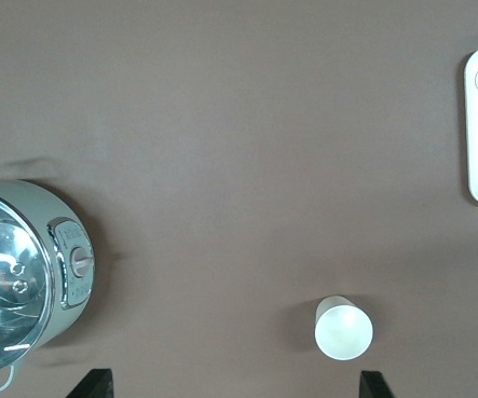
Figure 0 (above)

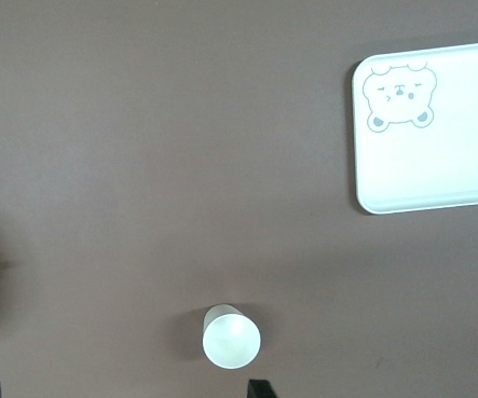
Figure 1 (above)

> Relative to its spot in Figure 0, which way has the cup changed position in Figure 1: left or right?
left
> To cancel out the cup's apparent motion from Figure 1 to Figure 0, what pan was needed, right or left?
right
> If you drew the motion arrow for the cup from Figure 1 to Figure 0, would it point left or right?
right
